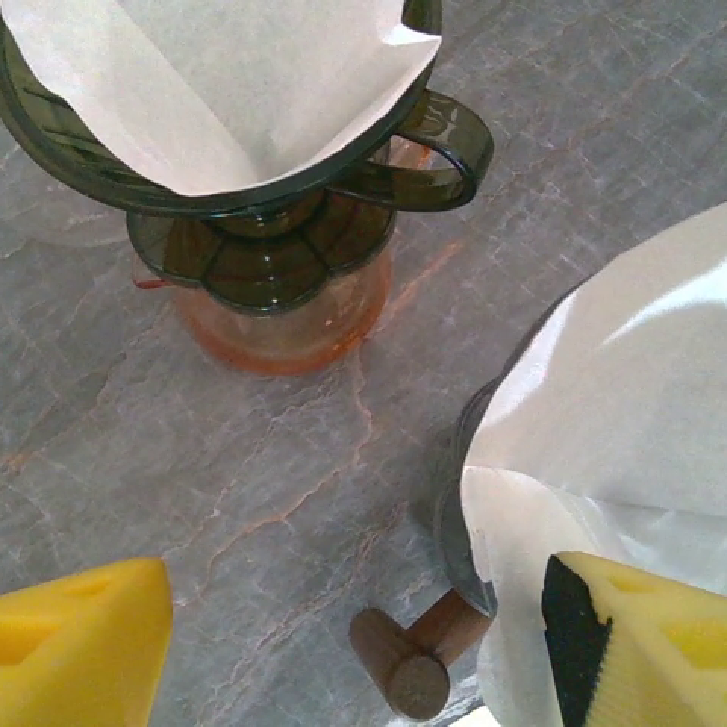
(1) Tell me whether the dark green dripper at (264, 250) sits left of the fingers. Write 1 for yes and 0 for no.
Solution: 1
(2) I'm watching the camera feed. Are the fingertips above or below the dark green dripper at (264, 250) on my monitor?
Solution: Below
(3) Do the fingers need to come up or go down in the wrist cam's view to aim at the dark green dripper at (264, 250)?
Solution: Up
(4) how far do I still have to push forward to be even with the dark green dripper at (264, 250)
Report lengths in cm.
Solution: Roughly 12.7 centimeters
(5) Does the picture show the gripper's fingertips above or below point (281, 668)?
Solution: Above
